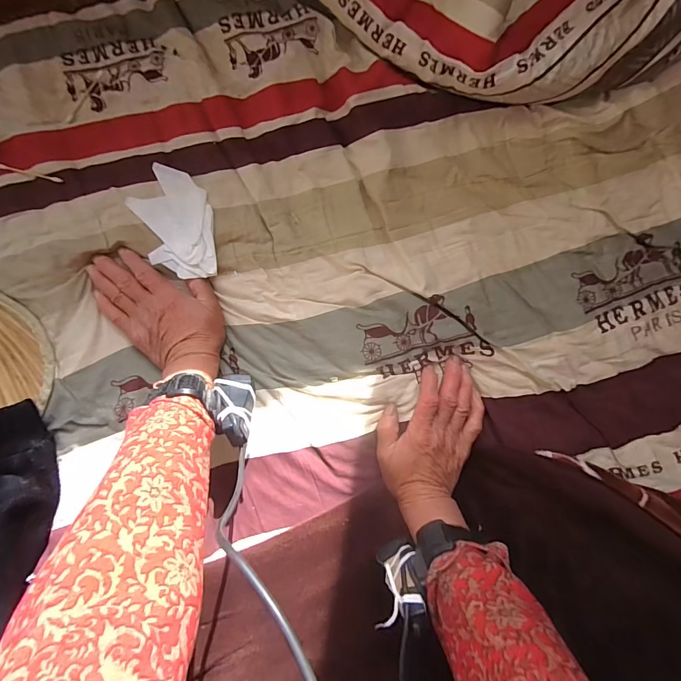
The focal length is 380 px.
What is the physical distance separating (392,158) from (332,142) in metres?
0.07

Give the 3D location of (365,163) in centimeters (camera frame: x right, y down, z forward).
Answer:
(2.8, -21.1, 43.7)

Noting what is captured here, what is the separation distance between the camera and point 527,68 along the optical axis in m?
0.40

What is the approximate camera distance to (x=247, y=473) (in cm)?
46.1

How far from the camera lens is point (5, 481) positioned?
39.6 cm

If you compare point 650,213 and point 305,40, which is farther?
point 650,213

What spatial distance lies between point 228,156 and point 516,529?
0.55 meters

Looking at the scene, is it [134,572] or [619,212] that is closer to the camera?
[134,572]

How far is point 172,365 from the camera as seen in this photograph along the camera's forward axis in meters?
0.42

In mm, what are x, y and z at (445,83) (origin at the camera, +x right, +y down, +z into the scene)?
(118, -294, 419)

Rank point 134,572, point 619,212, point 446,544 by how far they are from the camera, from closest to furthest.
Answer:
point 134,572 → point 446,544 → point 619,212

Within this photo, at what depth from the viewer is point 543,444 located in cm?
48.4

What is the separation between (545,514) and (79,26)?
768 millimetres

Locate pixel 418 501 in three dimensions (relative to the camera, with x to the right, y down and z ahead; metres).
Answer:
(0.084, 0.175, 0.454)

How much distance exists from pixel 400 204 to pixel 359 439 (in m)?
0.29

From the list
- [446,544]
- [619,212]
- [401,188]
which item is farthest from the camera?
[619,212]

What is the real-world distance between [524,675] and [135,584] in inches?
10.27

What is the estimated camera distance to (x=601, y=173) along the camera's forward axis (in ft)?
1.59

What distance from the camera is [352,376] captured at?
46.3cm

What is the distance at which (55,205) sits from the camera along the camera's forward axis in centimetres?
40.2

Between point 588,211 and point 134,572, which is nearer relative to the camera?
point 134,572

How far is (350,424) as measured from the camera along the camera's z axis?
471mm

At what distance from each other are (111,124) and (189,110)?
9.4 cm
